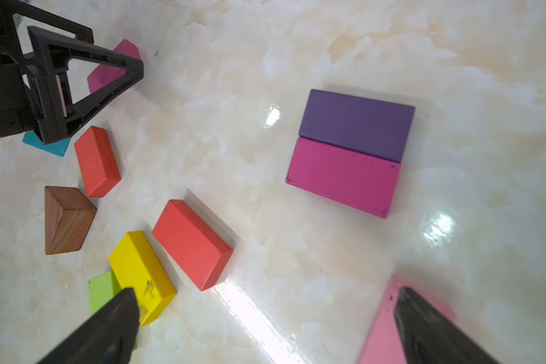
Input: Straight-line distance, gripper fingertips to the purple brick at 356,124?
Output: It measures 10.2 cm.
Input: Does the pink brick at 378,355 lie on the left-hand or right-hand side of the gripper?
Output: Right for the pink brick at 378,355.
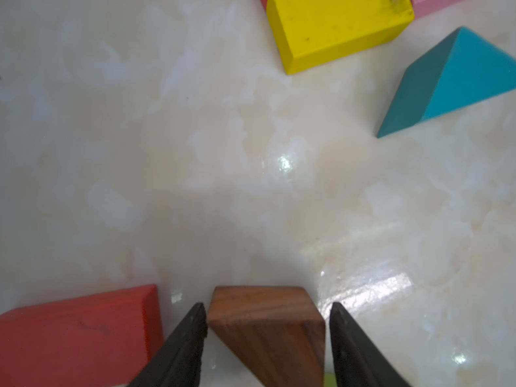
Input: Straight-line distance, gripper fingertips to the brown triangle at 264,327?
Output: It measures 1.7 cm.
